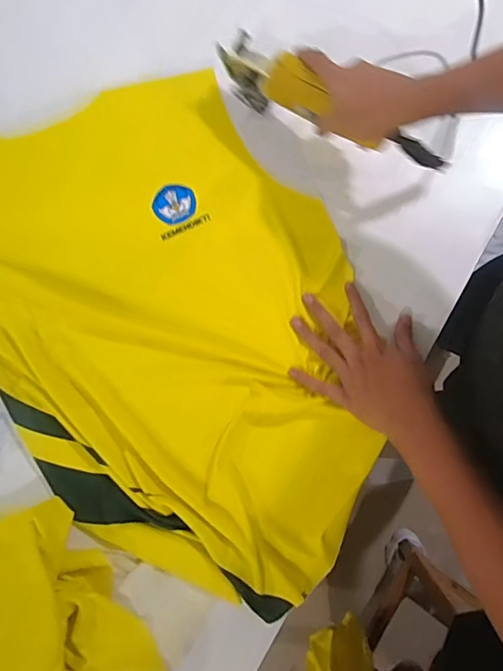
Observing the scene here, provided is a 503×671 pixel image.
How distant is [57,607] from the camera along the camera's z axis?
54.8 cm

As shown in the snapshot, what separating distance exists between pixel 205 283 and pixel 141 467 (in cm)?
24.2

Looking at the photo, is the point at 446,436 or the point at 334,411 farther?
the point at 334,411

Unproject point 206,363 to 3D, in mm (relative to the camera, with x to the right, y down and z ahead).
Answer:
(-58, 33, 613)

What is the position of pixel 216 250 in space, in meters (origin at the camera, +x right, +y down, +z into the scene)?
(-0.048, -0.119, 0.638)

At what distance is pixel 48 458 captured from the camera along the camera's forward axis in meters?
0.609

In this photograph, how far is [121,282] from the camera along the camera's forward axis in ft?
2.078

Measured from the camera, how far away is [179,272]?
0.634 metres

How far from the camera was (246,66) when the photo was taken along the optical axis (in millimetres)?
580

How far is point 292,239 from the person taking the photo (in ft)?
2.072

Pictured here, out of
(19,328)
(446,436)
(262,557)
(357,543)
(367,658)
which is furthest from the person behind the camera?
(357,543)

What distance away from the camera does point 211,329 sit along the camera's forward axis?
61.9cm

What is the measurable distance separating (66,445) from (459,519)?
0.454 m

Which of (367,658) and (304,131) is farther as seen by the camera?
(367,658)

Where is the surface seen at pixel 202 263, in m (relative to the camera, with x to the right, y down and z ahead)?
(-0.067, -0.100, 0.636)

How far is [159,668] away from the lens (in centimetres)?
56.5

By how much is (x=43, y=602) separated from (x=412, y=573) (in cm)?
90.7

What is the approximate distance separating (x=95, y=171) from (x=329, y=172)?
0.324 meters

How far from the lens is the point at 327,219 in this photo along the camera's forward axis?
2.047ft

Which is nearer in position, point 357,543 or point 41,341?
point 41,341

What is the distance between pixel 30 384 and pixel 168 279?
0.222 metres

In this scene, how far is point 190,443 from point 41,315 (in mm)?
259

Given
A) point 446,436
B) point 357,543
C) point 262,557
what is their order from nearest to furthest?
point 446,436
point 262,557
point 357,543
